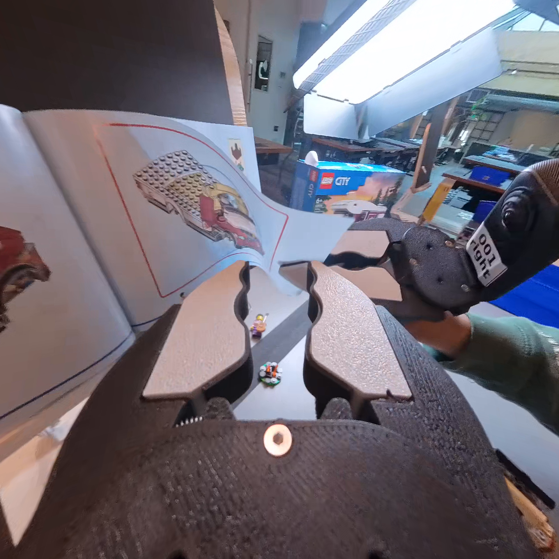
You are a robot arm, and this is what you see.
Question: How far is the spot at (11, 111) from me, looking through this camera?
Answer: It's about 9.8 centimeters away.

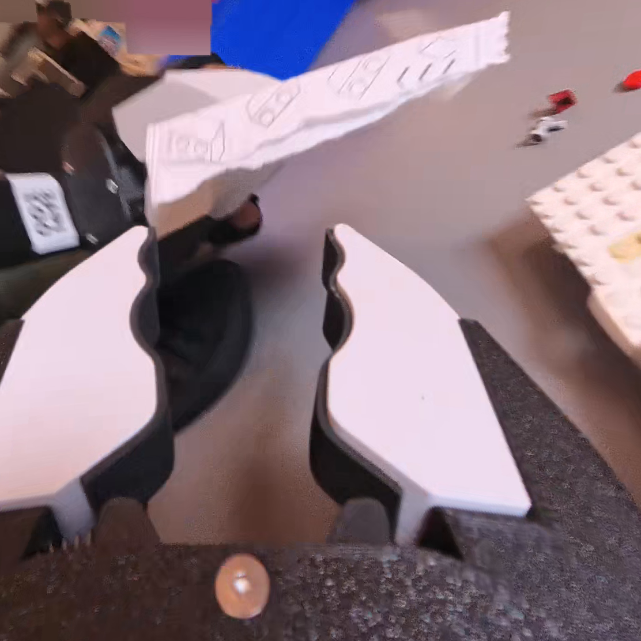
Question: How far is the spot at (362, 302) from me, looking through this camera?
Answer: It's about 10.0 centimeters away.

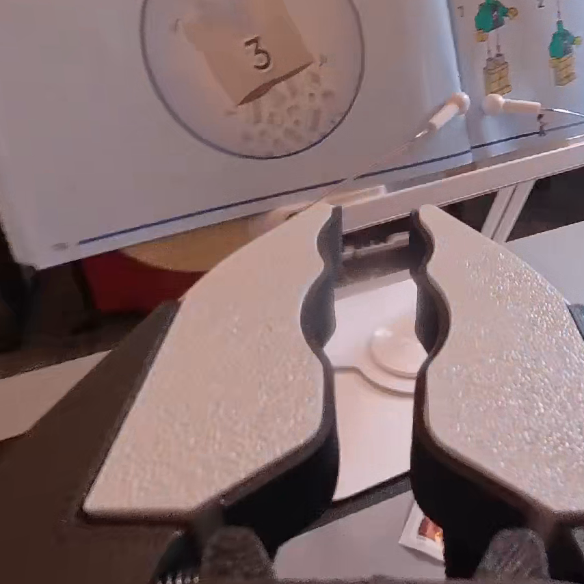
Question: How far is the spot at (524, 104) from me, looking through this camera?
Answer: It's about 23.8 centimeters away.

